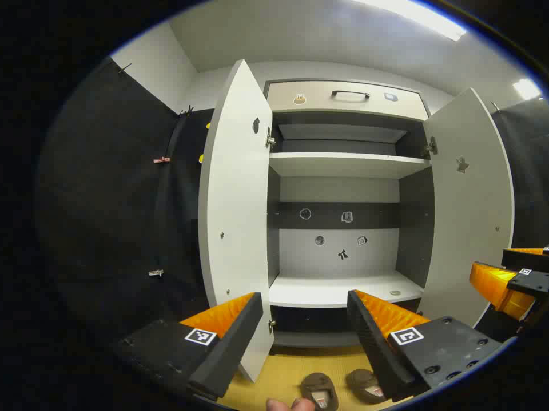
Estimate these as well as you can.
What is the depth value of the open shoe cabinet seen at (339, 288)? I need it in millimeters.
The open shoe cabinet seen at (339, 288) sits about 505 millimeters away.
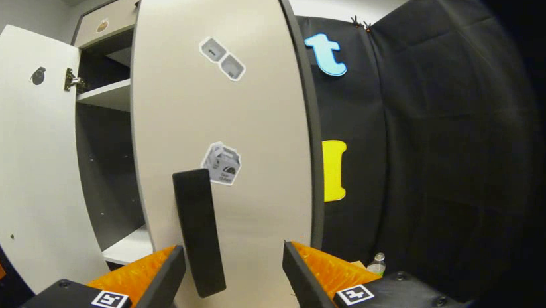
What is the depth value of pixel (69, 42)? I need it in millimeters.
Pixel (69, 42) sits about 256 millimeters away.
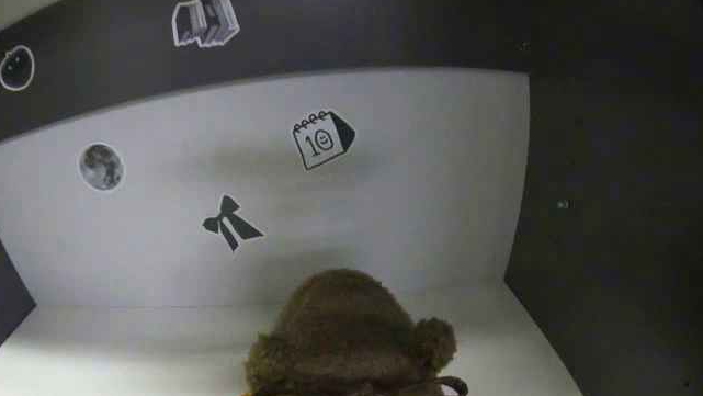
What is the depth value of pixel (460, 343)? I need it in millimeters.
Pixel (460, 343) sits about 235 millimeters away.
